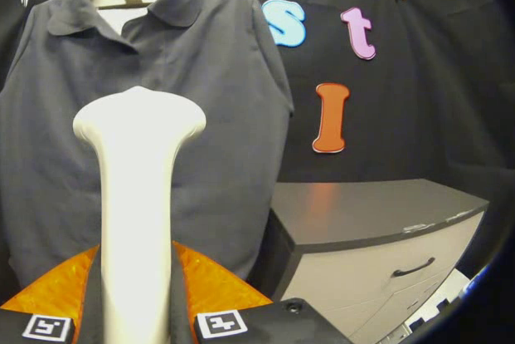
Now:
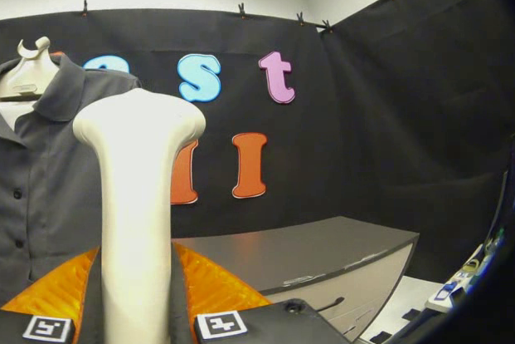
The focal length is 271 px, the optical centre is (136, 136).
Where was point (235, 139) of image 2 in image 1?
[319, 88]
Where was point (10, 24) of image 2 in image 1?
out of view
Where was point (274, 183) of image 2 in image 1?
[354, 140]
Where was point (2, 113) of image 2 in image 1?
[105, 18]
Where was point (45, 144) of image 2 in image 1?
[160, 50]
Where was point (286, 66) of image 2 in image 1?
[366, 23]
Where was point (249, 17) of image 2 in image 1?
out of view
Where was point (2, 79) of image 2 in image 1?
out of view
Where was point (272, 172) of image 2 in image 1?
[352, 128]
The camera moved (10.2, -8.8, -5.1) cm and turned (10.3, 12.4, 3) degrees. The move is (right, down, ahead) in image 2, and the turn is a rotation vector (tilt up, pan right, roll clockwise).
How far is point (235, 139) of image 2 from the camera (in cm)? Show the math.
Same point in image 1: (319, 88)
Lens distortion: too large to triangulate
Depth ≈ 117.1 cm
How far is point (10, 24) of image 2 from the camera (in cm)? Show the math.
Same point in image 1: out of view, so can't triangulate
Depth ≈ 129.5 cm
